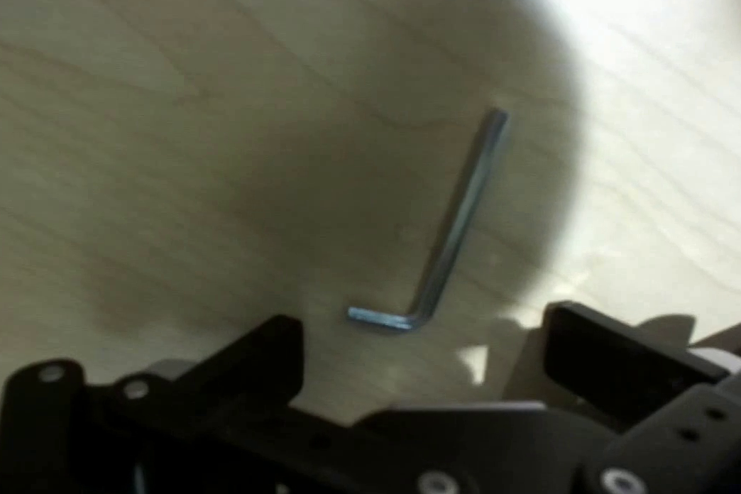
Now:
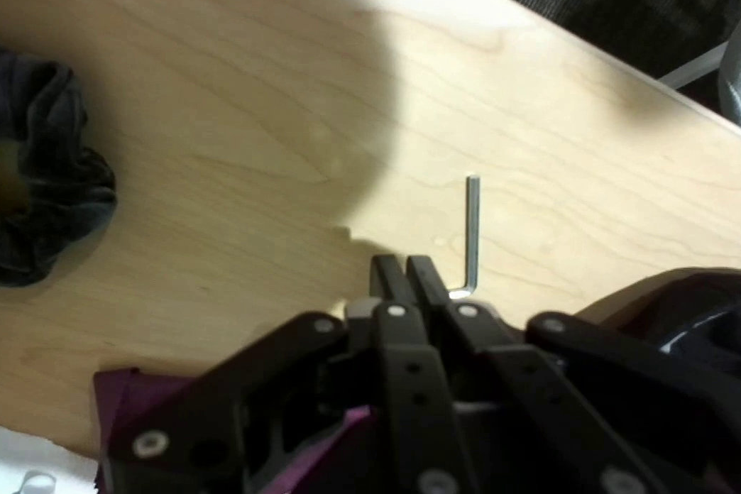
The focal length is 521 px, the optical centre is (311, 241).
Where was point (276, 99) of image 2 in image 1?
out of view
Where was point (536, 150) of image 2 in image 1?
[596, 68]
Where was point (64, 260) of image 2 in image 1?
out of view
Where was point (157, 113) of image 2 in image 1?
out of view
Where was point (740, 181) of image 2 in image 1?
out of view
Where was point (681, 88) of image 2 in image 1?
hidden
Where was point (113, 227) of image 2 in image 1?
out of view
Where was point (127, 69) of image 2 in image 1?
out of view
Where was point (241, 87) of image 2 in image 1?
out of view
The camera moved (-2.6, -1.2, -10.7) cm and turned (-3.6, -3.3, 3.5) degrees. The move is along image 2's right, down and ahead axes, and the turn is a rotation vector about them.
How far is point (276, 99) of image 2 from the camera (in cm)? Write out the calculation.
Match in image 1: out of view, so can't triangulate
Depth ≈ 20.3 cm
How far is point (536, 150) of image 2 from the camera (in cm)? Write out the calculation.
Match in image 1: (596, 68)
Lens distortion: small
Without the rotation = (596, 68) rotated by (3.6, 3.3, -3.5) degrees = (631, 5)
Parallax in y = 5 - 150 = -145 px
Pixels from centre = 5 - 241 = -236 px
Depth = (focal length * move down - pixels from centre * move ahead) / parallax = (521 * (-1.2) - (-236) * (-10.7)) / (-145) = (-625.2 - 2525.2) / (-145) = -3150.4 / (-145) = 21.7 cm
